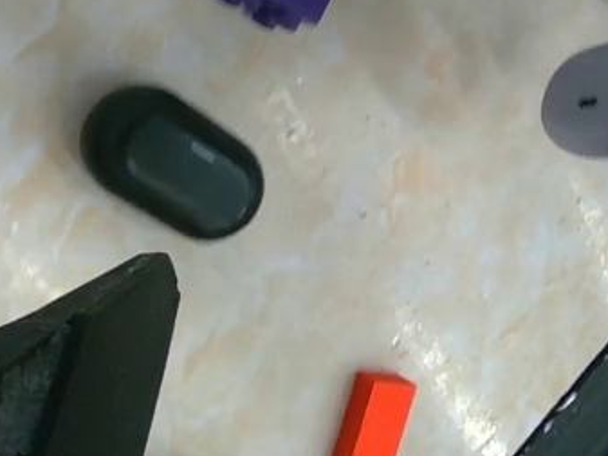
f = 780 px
**Question:** Measure the straight-line distance from the spot at pixel [0, 204] to the spot at pixel [4, 118]. Answer in cm. No need to be exact.
**Answer:** approx. 3 cm

**Question:** What depth would a depth sensor at the camera report for the spot at pixel [576, 381] in cm? No need to be exact.
**Answer:** approx. 43 cm

**Question:** From where the camera sits, does the spot at pixel [441, 26] lie nearer than the spot at pixel [0, 204]?
**Answer:** no

**Question:** please estimate depth for the spot at pixel [332, 269]
Answer in cm. No need to be exact.
**Answer:** approx. 33 cm

